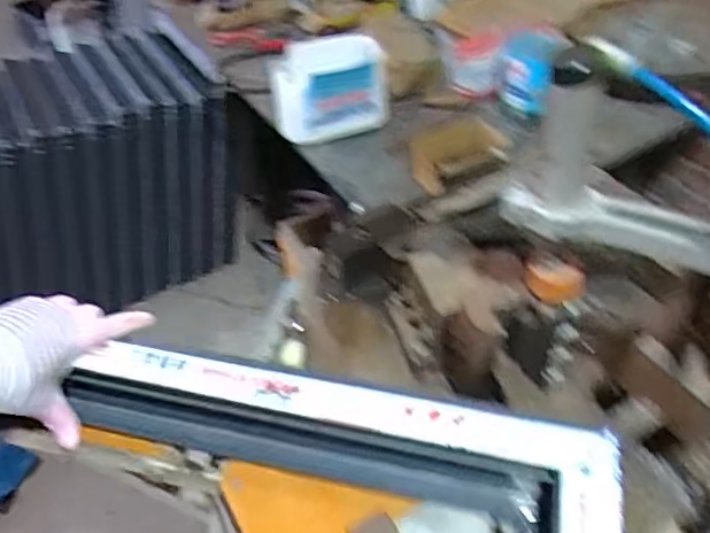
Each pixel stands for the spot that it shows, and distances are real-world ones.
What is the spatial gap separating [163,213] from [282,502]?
1454mm

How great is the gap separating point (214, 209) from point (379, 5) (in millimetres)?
755

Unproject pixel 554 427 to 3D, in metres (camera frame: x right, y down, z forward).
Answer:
(0.163, 0.132, 0.531)

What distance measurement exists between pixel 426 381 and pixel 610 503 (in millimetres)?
208

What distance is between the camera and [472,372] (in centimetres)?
59.3

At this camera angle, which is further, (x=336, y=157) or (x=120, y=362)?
(x=336, y=157)

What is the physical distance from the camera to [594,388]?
665 mm

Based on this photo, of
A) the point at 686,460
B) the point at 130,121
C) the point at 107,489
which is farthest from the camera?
the point at 130,121

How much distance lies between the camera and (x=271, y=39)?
1610mm

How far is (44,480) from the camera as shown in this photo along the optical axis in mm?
1539

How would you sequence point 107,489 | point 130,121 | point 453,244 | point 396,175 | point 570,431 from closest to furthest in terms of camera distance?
point 570,431, point 453,244, point 396,175, point 107,489, point 130,121

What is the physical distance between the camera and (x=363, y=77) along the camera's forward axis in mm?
1172

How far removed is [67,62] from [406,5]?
1.185 m

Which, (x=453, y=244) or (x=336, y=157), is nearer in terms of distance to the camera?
(x=453, y=244)

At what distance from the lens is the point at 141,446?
0.614 m

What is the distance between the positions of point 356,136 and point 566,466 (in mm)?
873

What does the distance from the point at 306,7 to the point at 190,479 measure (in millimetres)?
1317

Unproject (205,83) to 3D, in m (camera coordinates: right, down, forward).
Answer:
(-0.399, -0.488, 1.726)

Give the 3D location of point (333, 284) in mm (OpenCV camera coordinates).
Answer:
(-25, 21, 753)

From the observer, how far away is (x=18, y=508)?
1.515m

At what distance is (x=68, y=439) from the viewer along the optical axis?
61.0cm

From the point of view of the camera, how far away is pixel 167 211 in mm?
1902

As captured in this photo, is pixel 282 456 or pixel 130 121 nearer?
pixel 282 456
